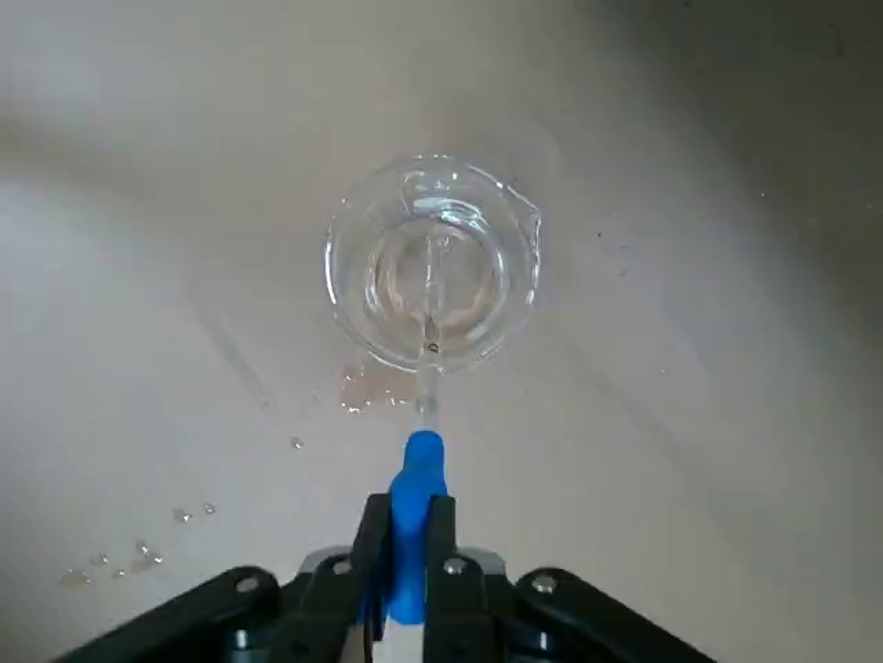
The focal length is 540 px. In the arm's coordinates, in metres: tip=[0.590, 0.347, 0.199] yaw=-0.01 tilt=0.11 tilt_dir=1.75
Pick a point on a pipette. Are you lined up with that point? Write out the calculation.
Pipette: pixel (417, 478)
Going straight down, the gripper lands at: (437, 414)
Gap right in the picture ~ 0.001 m
Gap up in the picture ~ 0.013 m (measured parallel to the ground, though from here the point appears below the landing spot)
Picture right, in the arm's axes = (cos(yaw), sin(yaw)) = (cos(-0.01), sin(-0.01)) = (1.000, -0.010)
Picture up, in the arm's axes = (-sin(yaw), cos(yaw)) = (0.010, 1.000)
Move = gap right * picture right + gap up * picture up = 0.001 * (1.000, -0.010) + 0.013 * (0.010, 1.000) = (0.001, 0.013) m
Target = tip + move = (0.590, 0.347) + (0.001, 0.013) = (0.591, 0.360) m
Distance to move = sqrt(0.001**2 + 0.013**2) = 0.013 m
Lined up (within 0.02 m)? 0.013 < 0.02, so yes
